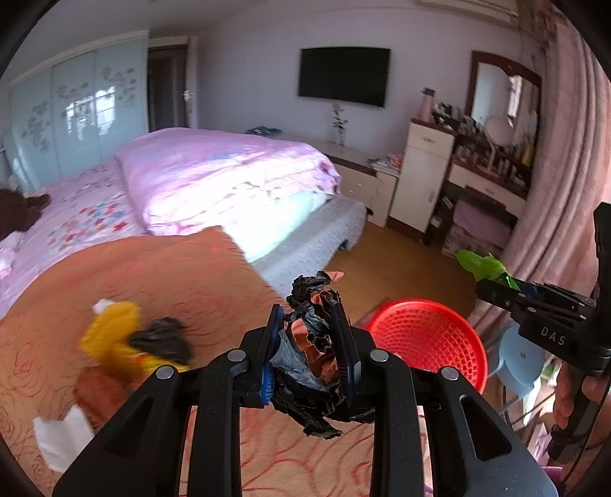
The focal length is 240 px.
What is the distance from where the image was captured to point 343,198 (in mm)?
1203

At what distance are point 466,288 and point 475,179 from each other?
64.3 centimetres

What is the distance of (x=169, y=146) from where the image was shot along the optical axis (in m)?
0.990

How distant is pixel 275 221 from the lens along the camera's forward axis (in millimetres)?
871

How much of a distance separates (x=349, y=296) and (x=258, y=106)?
2.500 metres

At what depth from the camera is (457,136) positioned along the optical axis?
103.1cm

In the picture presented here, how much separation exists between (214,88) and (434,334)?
155.59 inches

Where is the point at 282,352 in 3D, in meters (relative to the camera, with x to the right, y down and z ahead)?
(-0.009, 0.039, 0.088)

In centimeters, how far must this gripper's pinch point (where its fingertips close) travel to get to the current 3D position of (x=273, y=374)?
5.2

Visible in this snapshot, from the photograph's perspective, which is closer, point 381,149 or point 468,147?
point 468,147

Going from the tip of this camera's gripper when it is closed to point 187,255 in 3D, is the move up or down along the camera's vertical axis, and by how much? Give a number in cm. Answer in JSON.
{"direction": "up", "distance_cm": 3.4}

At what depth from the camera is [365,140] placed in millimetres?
1787

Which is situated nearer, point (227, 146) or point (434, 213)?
point (227, 146)

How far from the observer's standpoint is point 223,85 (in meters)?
2.609

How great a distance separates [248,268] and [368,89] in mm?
1882

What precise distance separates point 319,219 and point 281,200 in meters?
0.247

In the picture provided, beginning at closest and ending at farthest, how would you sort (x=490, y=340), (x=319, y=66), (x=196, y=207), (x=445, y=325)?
(x=445, y=325) < (x=196, y=207) < (x=490, y=340) < (x=319, y=66)

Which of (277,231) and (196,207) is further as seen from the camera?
(277,231)

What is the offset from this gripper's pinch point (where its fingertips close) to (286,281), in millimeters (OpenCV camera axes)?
(-74, 72, 802)

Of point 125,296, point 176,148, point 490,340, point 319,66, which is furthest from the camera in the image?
point 319,66

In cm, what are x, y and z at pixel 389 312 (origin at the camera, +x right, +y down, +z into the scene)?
(13.0, 9.0, 34.0)

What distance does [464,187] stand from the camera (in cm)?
110.5

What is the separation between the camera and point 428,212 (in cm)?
136.8

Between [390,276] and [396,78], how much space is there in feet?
4.907

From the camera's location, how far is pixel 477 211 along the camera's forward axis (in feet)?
3.969

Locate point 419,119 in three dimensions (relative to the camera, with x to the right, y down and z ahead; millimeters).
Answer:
(689, -809, 1126)

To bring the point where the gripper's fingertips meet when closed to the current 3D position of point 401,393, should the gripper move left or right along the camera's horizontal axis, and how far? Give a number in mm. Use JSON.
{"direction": "right", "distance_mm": 28}
